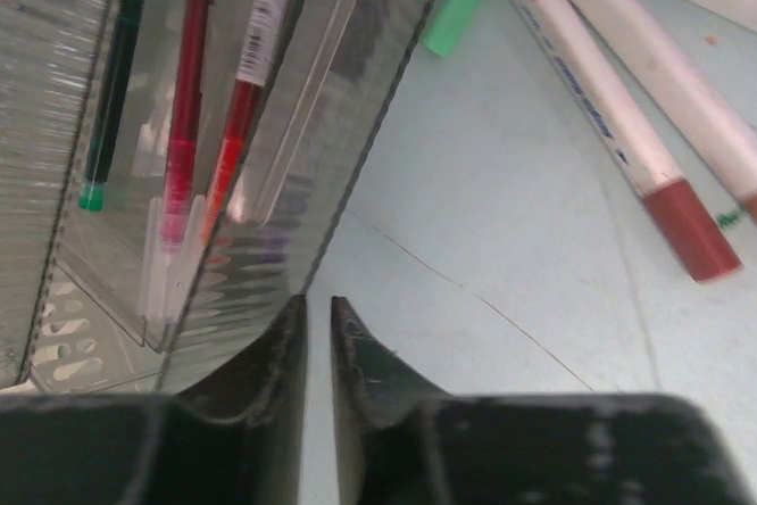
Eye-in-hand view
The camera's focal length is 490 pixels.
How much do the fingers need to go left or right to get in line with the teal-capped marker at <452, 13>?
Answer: 5.1 cm to the right
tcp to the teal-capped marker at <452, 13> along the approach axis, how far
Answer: 9.9 cm
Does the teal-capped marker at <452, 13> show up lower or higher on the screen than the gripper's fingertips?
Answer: higher
